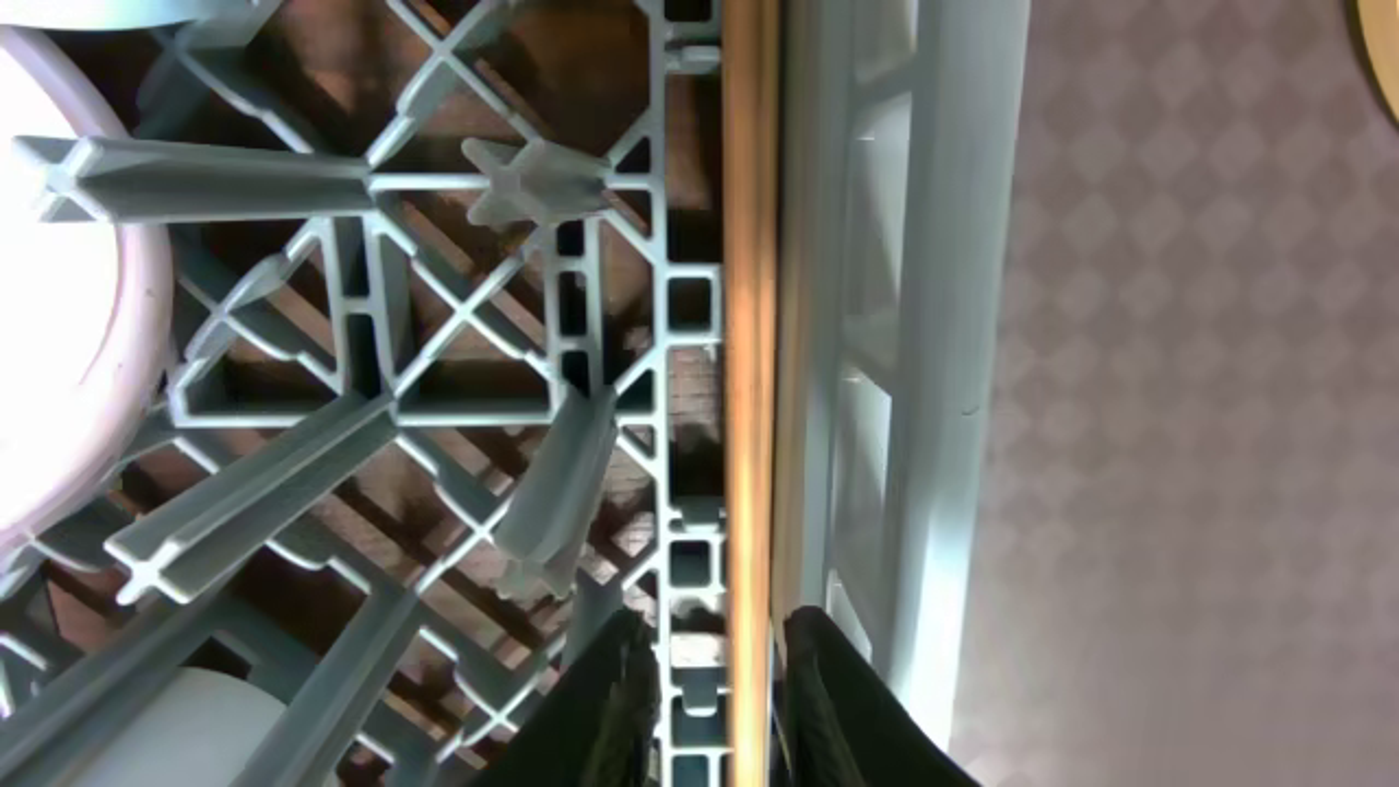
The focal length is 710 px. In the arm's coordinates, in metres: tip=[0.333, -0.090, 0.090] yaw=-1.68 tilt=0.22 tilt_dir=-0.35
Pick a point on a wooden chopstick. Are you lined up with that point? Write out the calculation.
Wooden chopstick: pixel (750, 285)
Where the gripper would land: (682, 441)
Gap right in the picture: about 0.015 m
Gap up in the picture: about 0.042 m
Picture right, in the arm's axes = (cos(yaw), sin(yaw)) = (cos(-1.68), sin(-1.68)) = (-0.109, -0.994)
Picture up, in the arm's axes = (-sin(yaw), cos(yaw)) = (0.994, -0.109)
Move = gap right * picture right + gap up * picture up = 0.015 * (-0.109, -0.994) + 0.042 * (0.994, -0.109) = (0.040, -0.019) m
Target = tip + move = (0.333, -0.090) + (0.040, -0.019) = (0.373, -0.109) m
Distance to move = sqrt(0.040^2 + (-0.019)^2) = 0.044 m
Lined up (within 0.02 m)? 0.044 >= 0.02, so no
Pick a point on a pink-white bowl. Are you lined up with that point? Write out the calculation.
Pink-white bowl: pixel (53, 285)
Where the gripper would land: (682, 441)
Gap right in the picture: about -0.093 m
Gap up in the picture: about 0.045 m
Picture right, in the arm's axes = (cos(yaw), sin(yaw)) = (cos(-1.68), sin(-1.68)) = (-0.109, -0.994)
Picture up, in the arm's axes = (-sin(yaw), cos(yaw)) = (0.994, -0.109)
Move = gap right * picture right + gap up * picture up = -0.093 * (-0.109, -0.994) + 0.045 * (0.994, -0.109) = (0.055, 0.088) m
Target = tip + move = (0.333, -0.090) + (0.055, 0.088) = (0.388, -0.002) m
Distance to move = sqrt(0.055^2 + 0.088^2) = 0.104 m
Lined up (within 0.02 m)? 0.104 >= 0.02, so no
